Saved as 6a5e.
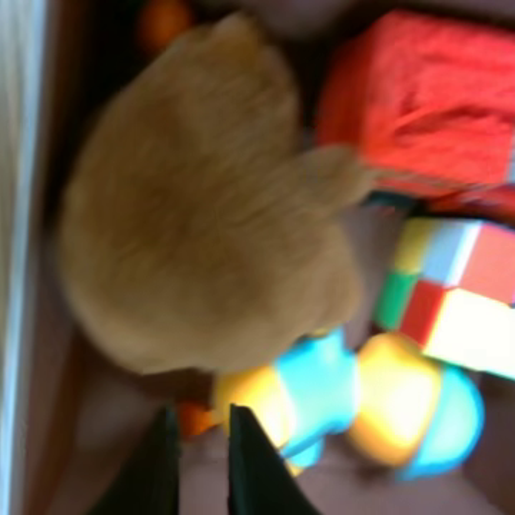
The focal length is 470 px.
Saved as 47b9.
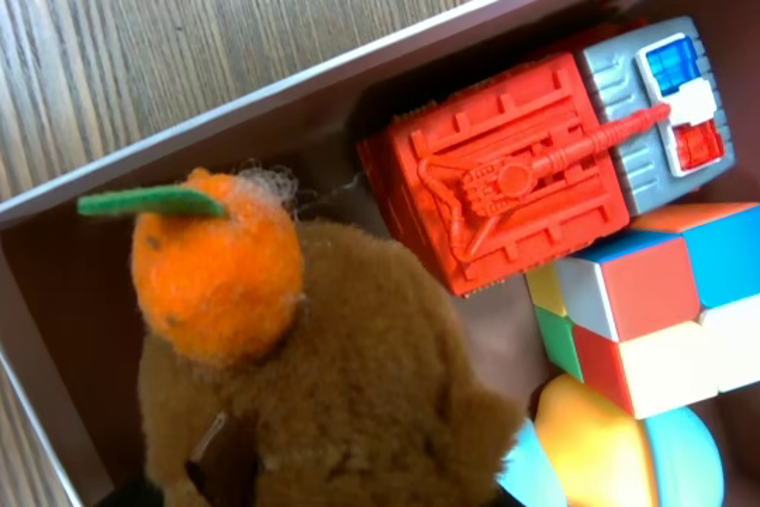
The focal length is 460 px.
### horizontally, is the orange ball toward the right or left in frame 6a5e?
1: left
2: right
1

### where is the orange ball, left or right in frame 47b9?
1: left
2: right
1

